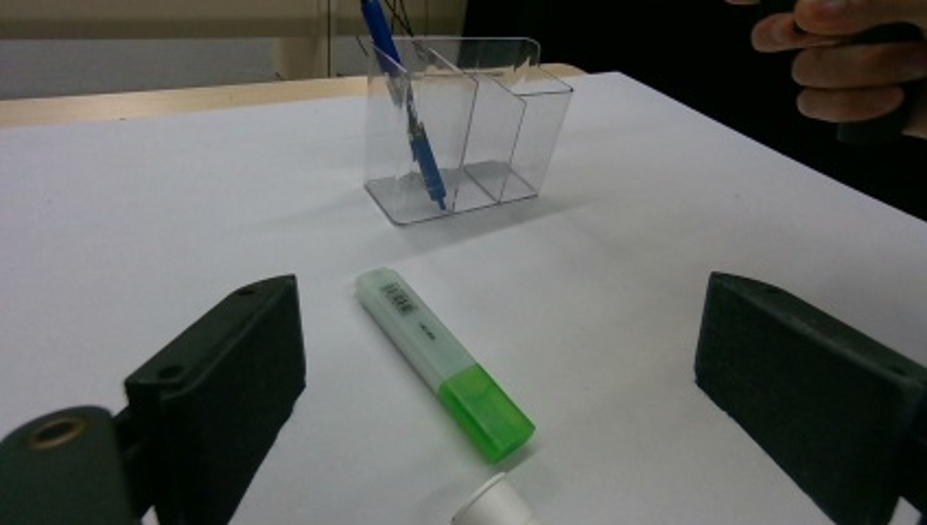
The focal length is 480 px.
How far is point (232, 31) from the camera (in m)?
1.517
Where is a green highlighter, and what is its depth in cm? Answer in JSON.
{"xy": [493, 421], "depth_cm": 20.1}
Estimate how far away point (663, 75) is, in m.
1.072
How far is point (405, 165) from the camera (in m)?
0.287
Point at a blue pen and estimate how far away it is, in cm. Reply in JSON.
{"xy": [423, 156], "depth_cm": 28.8}
